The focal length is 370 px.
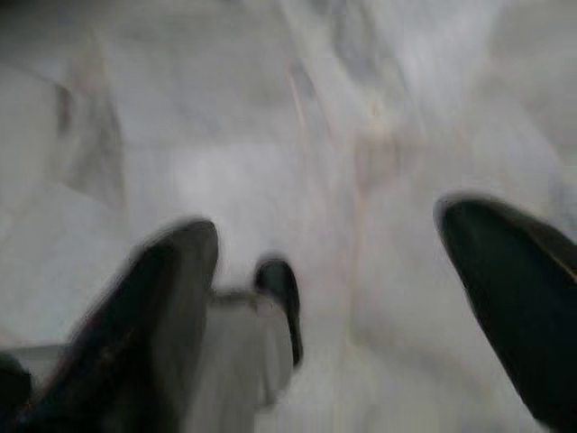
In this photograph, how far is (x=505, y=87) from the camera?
598mm

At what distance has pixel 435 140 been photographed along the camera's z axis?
604 mm

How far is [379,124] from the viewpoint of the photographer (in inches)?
24.03

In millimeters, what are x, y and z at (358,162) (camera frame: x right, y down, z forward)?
(118, -92, 612)

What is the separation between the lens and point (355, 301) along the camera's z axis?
0.61 m

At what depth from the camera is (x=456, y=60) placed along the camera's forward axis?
60.5 centimetres

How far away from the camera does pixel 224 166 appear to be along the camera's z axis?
0.63m

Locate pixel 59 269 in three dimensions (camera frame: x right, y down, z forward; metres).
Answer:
(-0.421, 0.095, 0.656)

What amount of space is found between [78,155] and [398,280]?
0.62 meters

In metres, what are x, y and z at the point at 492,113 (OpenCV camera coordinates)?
(0.343, -0.175, 0.598)

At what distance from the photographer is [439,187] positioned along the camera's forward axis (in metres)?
0.60

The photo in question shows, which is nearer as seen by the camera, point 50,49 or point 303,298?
point 303,298

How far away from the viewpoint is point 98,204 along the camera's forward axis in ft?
2.12

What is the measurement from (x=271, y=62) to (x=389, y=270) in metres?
0.41

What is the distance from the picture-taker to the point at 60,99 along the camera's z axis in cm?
70.7

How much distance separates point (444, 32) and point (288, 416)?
2.341 feet

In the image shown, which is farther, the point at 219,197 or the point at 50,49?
the point at 50,49

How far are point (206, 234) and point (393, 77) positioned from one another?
1.998 feet

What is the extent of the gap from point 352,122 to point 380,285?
0.925 ft

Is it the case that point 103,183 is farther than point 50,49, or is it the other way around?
point 50,49

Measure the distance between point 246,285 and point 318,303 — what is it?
12.8cm
